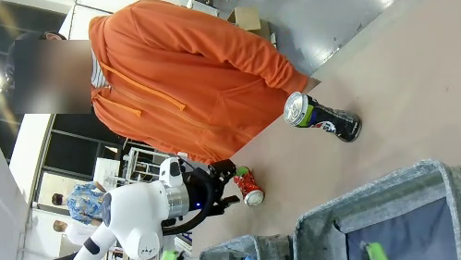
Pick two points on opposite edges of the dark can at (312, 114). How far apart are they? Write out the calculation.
Real size ≈ 13.9 cm
Edges: (285, 105), (359, 130)
Apparent size = √((359 - 285)² + (130 - 105)²) = 78 px
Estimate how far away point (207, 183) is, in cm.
71.8
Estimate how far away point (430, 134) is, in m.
0.437
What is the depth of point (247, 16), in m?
3.007
